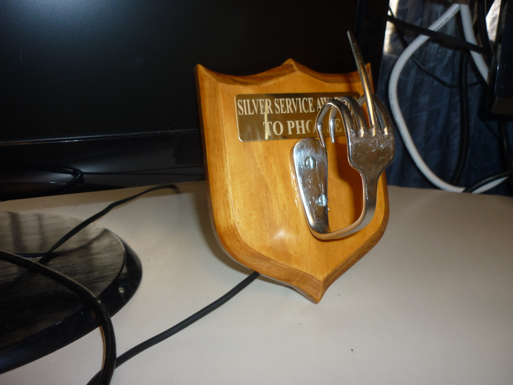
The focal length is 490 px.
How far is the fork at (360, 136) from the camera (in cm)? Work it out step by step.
Edge pixels: (349, 31), (319, 238)
True span ≈ 10.8 cm
Span in the image = √((349 − 319)² + (238 − 31)²) = 209 px
Distance from the camera = focal length × true span ÷ span in the image = 490 × 10.8 ÷ 209 = 25.3 cm
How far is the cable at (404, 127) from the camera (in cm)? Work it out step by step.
Edge pixels: (451, 4), (481, 193)
True span ≈ 17.3 cm
Span in the image = √((481 − 451)² + (193 − 4)²) = 191 px
Distance from the camera = focal length × true span ÷ span in the image = 490 × 17.3 ÷ 191 = 44.4 cm
